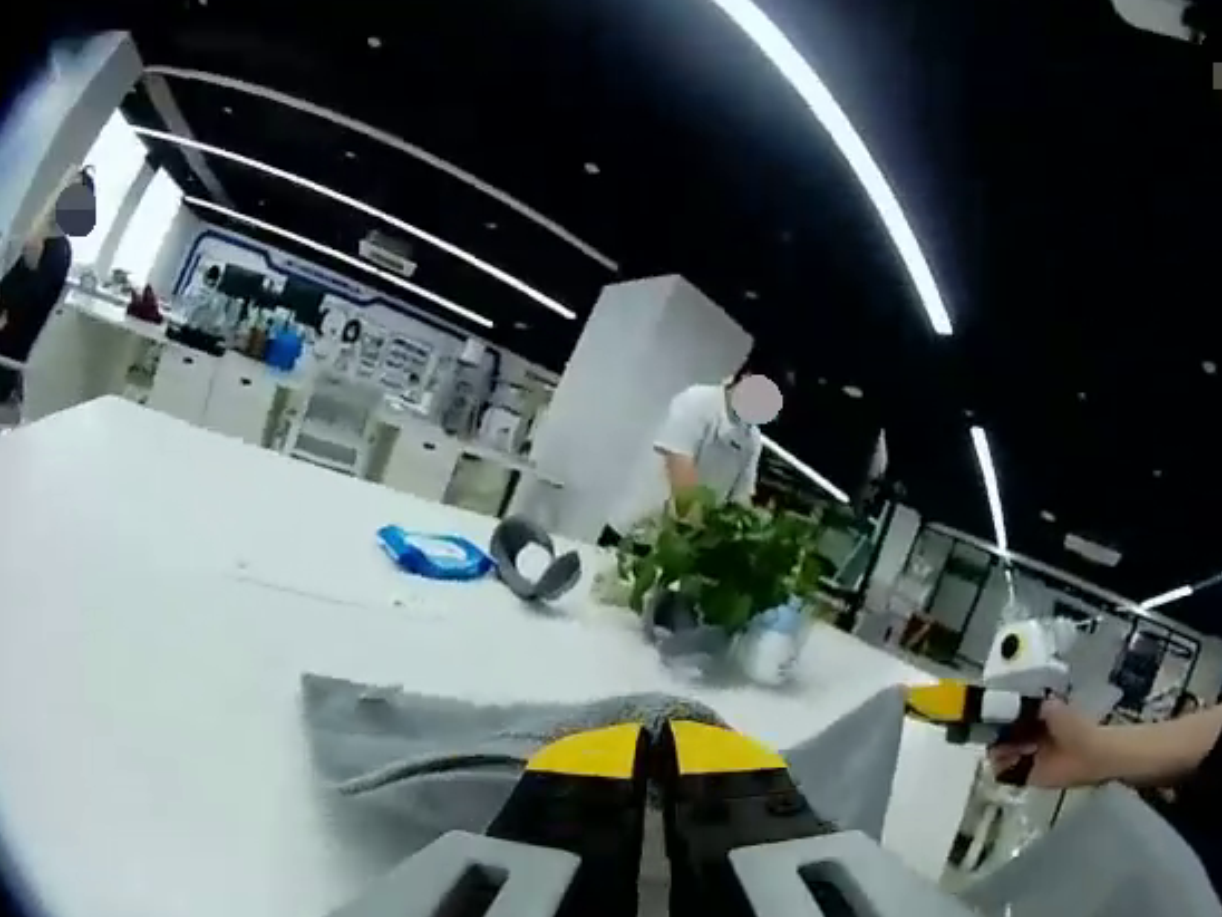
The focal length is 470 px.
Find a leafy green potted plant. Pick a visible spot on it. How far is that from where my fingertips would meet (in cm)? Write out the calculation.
Where the fingertips would meet: at (661, 689), depth ≈ 12.4 cm
Leafy green potted plant: at (712, 565), depth ≈ 78.4 cm
Forward = object depth - fingertip depth = 78.4 - 12.4 = 66.0 cm
Right of the fingertips ≈ 7.3 cm
Down from the fingertips ≈ 4.7 cm
Total distance = √(forward² + right² + down²) = √(66.0² + 7.3² + 4.7²) = 66.6 cm
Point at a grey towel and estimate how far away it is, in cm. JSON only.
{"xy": [369, 739], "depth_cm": 24.8}
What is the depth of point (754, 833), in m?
0.060
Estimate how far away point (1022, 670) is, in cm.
29.2
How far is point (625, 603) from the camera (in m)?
0.861
